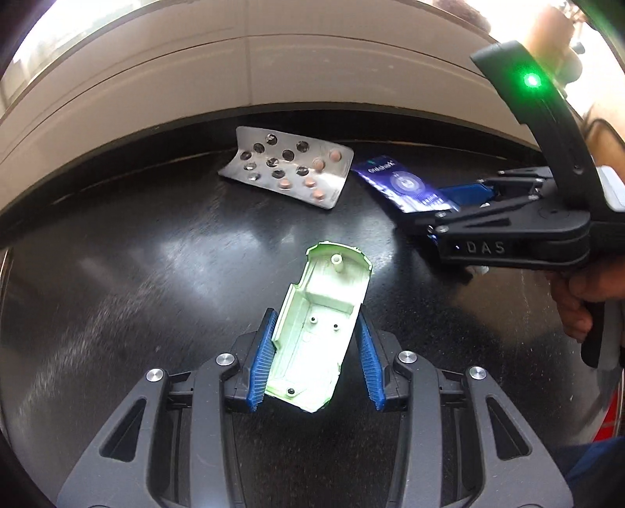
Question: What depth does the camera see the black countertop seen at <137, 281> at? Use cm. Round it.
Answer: It's 15 cm away.

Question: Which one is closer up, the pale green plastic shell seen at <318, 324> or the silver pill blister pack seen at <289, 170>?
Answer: It looks like the pale green plastic shell is nearer.

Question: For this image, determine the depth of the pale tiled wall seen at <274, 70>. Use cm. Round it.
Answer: Depth: 17 cm.

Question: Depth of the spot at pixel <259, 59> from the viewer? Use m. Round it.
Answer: Somewhere near 0.16 m.

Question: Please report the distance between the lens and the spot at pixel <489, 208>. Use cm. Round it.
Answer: Approximately 10 cm.

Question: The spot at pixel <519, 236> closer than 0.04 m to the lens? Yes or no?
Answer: No

